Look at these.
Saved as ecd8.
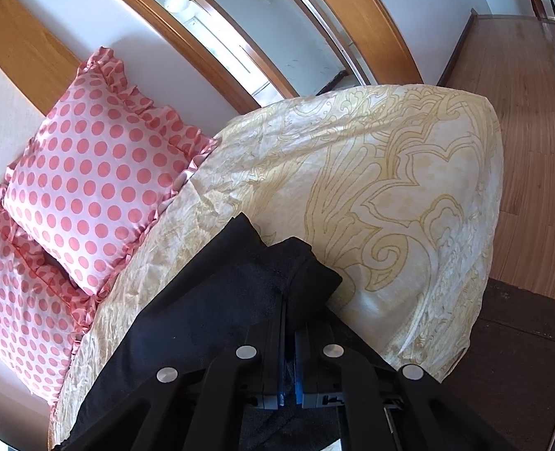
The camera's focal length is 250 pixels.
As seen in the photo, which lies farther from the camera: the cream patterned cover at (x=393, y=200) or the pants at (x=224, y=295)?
the pants
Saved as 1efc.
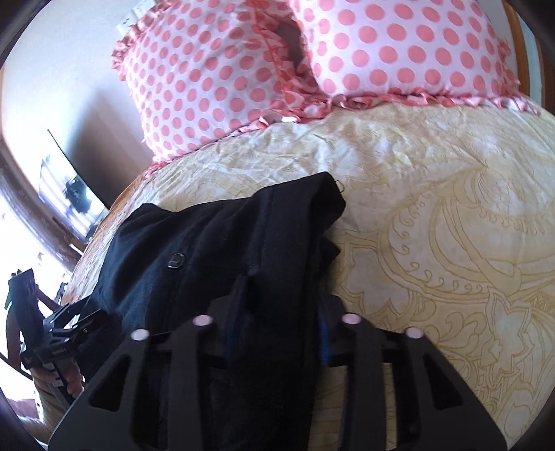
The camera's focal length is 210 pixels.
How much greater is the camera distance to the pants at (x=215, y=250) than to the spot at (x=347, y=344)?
around 3.1 inches
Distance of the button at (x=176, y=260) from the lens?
around 6.0 inches
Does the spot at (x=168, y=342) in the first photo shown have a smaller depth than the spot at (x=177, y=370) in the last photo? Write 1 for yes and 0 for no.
0
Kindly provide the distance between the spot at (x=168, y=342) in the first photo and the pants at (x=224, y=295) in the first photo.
around 2.5 inches
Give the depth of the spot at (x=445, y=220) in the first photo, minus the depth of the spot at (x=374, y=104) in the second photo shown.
-6.2 inches
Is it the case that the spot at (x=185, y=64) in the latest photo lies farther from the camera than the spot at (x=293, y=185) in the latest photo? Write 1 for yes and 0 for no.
1
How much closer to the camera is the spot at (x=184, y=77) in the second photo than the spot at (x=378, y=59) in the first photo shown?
30.3 inches
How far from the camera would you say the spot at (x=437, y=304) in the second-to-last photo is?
around 4.9 inches
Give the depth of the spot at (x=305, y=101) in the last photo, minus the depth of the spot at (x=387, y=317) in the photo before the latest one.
8.6 inches
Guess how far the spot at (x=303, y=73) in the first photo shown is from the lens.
around 88.2 inches
